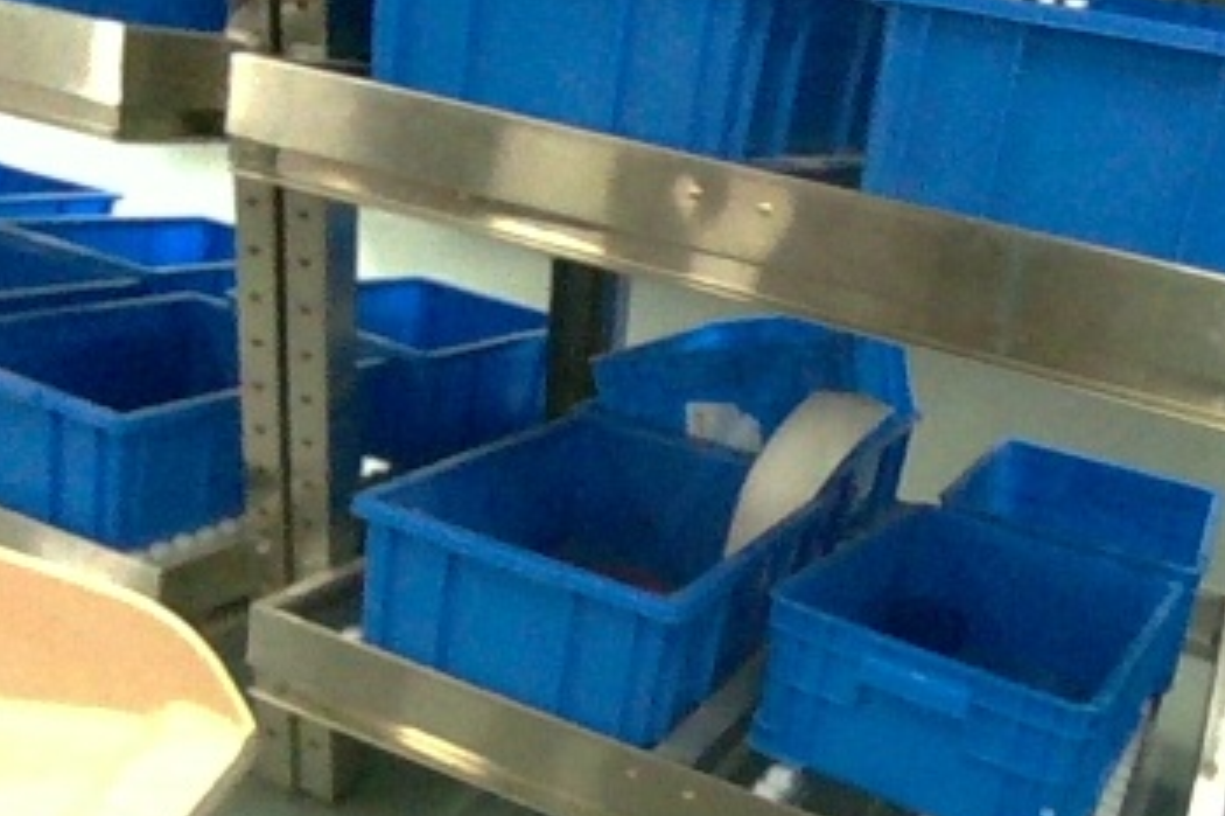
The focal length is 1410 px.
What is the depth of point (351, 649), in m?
1.415
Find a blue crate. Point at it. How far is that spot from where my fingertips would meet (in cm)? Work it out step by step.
Where the fingertips would meet: pixel (868, 813), depth ≈ 10.1 cm
Blue crate: pixel (1216, 152), depth ≈ 93.0 cm
Forward = object depth − fingertip depth = 93.0 − 10.1 = 82.9 cm
Right of the fingertips ≈ 30.4 cm
Down from the fingertips ≈ -25.1 cm
Distance = √(forward² + right² + down²) = √(82.9² + 30.4² + (-25.1)²) = 91.8 cm
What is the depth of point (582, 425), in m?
1.787
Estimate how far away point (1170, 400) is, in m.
0.952
